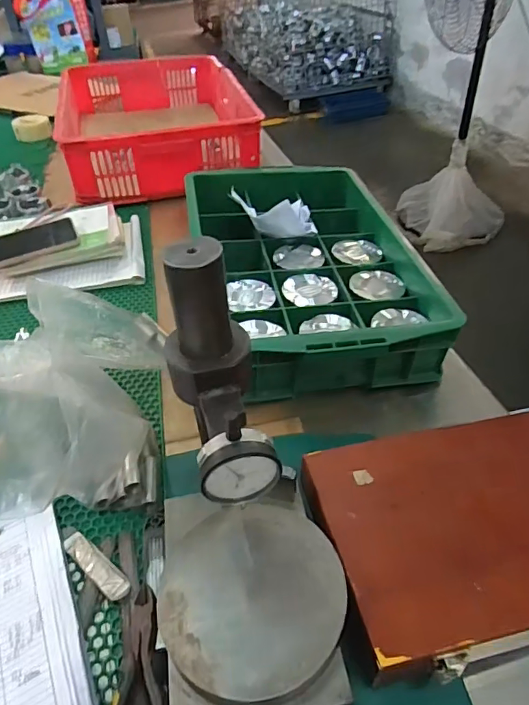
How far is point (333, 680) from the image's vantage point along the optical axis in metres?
0.355

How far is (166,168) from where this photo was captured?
102.5 centimetres

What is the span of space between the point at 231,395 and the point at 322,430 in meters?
0.261

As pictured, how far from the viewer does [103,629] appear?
1.420 feet

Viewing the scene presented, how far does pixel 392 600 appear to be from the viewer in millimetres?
399

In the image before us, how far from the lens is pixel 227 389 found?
0.375 m

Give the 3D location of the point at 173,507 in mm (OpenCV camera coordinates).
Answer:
(-87, 148, 463)

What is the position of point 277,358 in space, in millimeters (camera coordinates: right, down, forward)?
(15, 7, 562)

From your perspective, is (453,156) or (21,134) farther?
(453,156)

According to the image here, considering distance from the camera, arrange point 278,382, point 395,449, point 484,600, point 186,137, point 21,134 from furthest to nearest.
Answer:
1. point 21,134
2. point 186,137
3. point 278,382
4. point 395,449
5. point 484,600

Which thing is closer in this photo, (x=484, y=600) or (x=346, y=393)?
(x=484, y=600)

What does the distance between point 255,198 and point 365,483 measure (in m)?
0.634

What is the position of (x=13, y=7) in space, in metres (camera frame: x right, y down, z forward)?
(-0.966, -1.329, 1.870)

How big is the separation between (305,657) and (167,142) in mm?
949

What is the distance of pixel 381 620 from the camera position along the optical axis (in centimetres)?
38.4

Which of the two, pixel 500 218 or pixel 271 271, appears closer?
pixel 271 271

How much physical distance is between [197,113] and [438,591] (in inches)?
58.16

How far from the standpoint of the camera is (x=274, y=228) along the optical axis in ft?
2.478

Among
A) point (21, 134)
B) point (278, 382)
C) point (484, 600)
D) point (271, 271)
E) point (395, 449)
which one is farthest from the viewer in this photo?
point (21, 134)

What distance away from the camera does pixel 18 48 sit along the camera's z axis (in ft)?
6.537

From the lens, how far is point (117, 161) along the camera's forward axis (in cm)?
99.6

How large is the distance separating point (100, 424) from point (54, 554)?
0.438 feet

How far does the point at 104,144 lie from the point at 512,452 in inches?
35.64
